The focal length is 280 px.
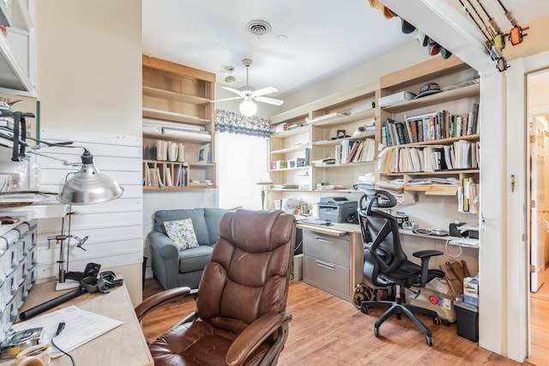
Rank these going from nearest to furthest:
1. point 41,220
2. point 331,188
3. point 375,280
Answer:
point 41,220 → point 375,280 → point 331,188

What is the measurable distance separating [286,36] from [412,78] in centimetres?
133

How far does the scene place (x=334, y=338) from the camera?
2223 millimetres

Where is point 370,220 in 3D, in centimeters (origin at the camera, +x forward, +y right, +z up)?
(232, 80, -31)

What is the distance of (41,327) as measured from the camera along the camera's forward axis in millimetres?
1068

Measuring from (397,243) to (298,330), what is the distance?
1.10 m

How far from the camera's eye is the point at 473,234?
237cm

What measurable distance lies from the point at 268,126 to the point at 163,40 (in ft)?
6.95

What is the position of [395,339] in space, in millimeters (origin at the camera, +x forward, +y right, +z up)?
(2182, 954, -1234)

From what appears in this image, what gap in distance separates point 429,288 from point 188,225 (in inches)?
106

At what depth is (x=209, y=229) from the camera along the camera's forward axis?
3.71 m

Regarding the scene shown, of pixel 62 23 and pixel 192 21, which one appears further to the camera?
pixel 192 21

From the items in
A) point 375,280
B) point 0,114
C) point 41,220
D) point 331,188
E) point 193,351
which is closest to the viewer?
point 0,114

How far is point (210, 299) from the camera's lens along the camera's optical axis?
157 cm

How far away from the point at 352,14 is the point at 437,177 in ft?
5.76

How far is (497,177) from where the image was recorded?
1990mm

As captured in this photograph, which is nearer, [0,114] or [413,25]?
[0,114]

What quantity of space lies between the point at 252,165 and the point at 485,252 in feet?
10.8

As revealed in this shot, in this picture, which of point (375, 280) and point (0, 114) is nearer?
point (0, 114)

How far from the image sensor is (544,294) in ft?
10.0

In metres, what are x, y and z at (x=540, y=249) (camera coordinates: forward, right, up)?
(3.36, 3.23, -0.80)

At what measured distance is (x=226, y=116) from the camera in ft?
13.8

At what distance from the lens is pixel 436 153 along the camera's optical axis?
260cm
